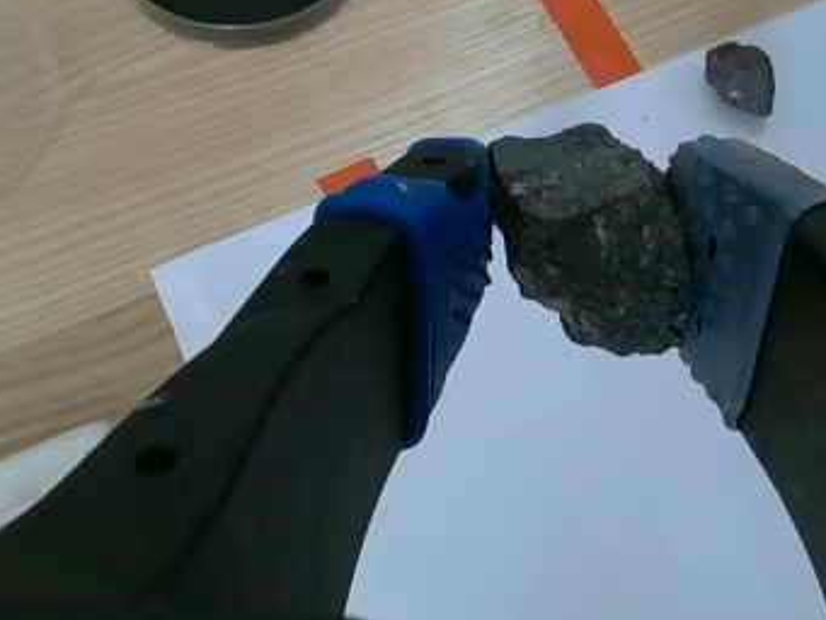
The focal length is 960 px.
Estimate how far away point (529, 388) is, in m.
0.28
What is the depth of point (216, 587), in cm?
7.1
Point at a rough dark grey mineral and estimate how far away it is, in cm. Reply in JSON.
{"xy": [584, 209], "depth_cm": 12.7}
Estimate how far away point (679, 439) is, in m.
0.28
